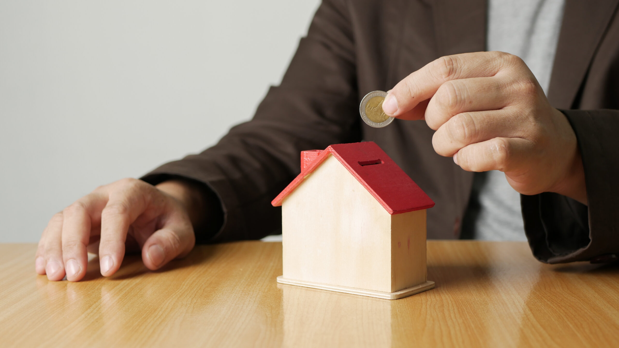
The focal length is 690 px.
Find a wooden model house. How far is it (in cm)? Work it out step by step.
Pixel: (355, 224)
Edge pixels: (301, 152), (411, 294)
Apparent size = √((411 - 301)² + (294 - 152)²) = 180 px
Real size ≈ 12.3 cm
Depth = focal length · real size / apparent size = 690 · 12.3 / 180 = 47.1 cm
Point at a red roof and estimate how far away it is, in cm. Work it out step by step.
Pixel: (370, 177)
Edge pixels: (302, 164), (433, 202)
Apparent size = √((433 - 302)² + (202 - 164)²) = 136 px
Real size ≈ 9.4 cm
Depth = focal length · real size / apparent size = 690 · 9.4 / 136 = 47.7 cm
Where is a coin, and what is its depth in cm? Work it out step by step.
Pixel: (374, 109)
Edge pixels: (370, 92), (379, 127)
Apparent size = √((379 - 370)² + (127 - 92)²) = 36 px
Real size ≈ 2.6 cm
Depth = focal length · real size / apparent size = 690 · 2.6 / 36 = 49.8 cm
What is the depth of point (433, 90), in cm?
47.3
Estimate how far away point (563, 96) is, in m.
0.719
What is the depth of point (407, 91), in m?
0.468
